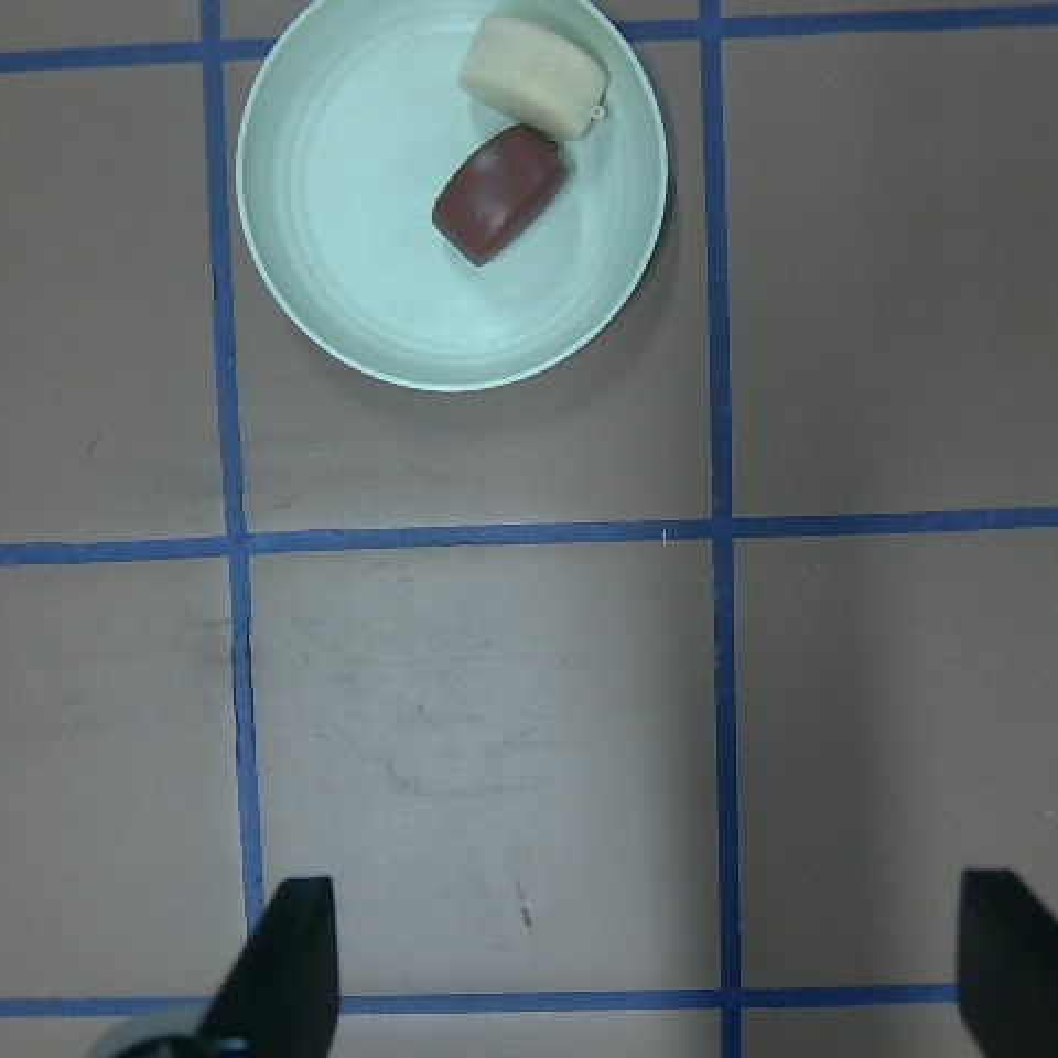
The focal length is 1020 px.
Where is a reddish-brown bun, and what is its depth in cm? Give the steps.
Location: (501, 197)
Edges: (450, 240), (550, 140)
Size in the image = √((550 − 450)² + (240 − 140)²) = 141 px
Actual size ≈ 6.4 cm
Distance from the camera = focal length × actual size ÷ size in the image = 1020 × 6.4 ÷ 141 = 46.3 cm
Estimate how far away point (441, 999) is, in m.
0.53
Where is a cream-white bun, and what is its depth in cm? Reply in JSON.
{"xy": [536, 73], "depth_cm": 46.5}
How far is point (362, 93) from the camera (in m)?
0.49
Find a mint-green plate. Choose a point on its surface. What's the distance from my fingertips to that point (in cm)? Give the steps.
Where the fingertips would meet: pixel (640, 898), depth ≈ 16.0 cm
Mint-green plate: pixel (360, 245), depth ≈ 49.6 cm
Ahead = object depth − fingertip depth = 49.6 − 16.0 = 33.6 cm
Right of the fingertips ≈ -11.1 cm
Down from the fingertips ≈ -19.5 cm
Straight-line distance = √(ahead² + right² + down²) = √(33.6² + (-11.1)² + (-19.5)²) = 40.4 cm
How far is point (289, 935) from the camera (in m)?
0.13
